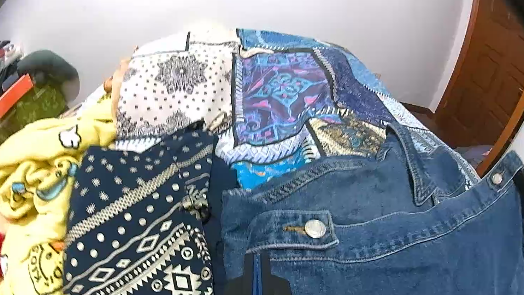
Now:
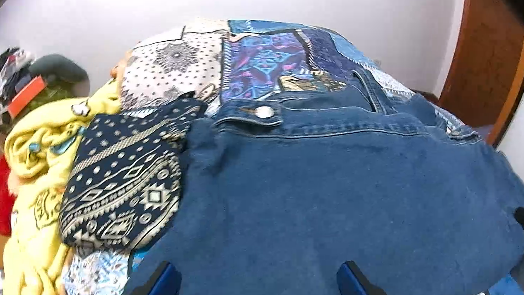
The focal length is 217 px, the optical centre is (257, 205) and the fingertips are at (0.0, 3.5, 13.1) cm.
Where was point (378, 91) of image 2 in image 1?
[414, 154]
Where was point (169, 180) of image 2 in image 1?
[196, 262]
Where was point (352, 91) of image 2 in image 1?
[393, 158]
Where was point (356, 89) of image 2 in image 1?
[396, 156]
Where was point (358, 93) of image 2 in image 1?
[399, 161]
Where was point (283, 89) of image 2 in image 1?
[319, 147]
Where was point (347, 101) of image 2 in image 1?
[392, 173]
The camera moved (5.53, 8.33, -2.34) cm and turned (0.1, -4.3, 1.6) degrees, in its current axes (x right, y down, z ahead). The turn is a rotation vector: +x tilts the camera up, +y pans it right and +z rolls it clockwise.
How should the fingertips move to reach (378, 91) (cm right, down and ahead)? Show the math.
Same point in image 1: (414, 154)
Lens distortion: too large to triangulate
Estimated depth ≈ 22.7 cm
Right of the camera ≈ 16.2 cm
Down from the camera ≈ -15.3 cm
From the fingertips = (right, down, depth) - fingertips = (16.2, -15.3, 22.7) - (0.0, 3.5, 13.1) = (16.2, -18.8, 9.6) cm
Is that point where the fingertips would close? no
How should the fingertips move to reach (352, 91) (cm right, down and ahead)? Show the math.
Same point in image 1: (393, 158)
Lens distortion: too large to triangulate
Estimated depth ≈ 22.7 cm
Right of the camera ≈ 11.9 cm
Down from the camera ≈ -14.4 cm
From the fingertips = (right, down, depth) - fingertips = (11.9, -14.4, 22.7) - (0.0, 3.5, 13.1) = (11.9, -17.9, 9.6) cm
Is that point where the fingertips would close? no
